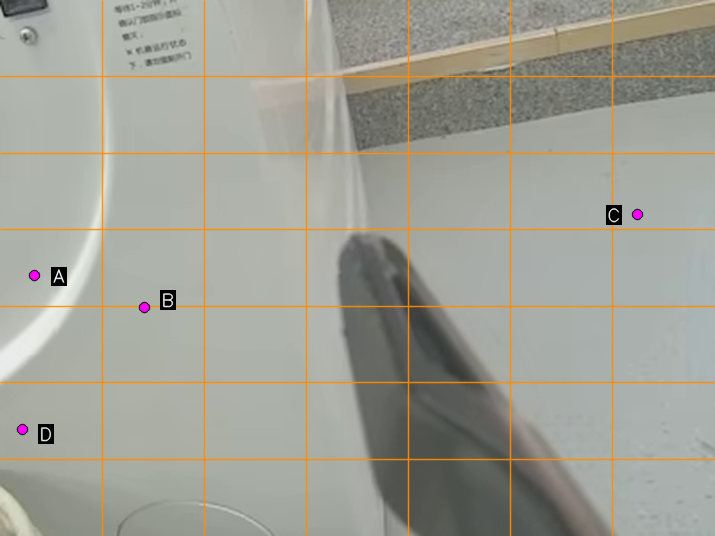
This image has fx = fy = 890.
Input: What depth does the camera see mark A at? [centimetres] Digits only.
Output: 47.3
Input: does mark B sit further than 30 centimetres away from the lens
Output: Yes.
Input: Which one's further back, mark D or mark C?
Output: mark C
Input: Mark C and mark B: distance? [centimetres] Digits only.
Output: 62.6
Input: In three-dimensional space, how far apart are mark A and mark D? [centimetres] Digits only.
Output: 10.9
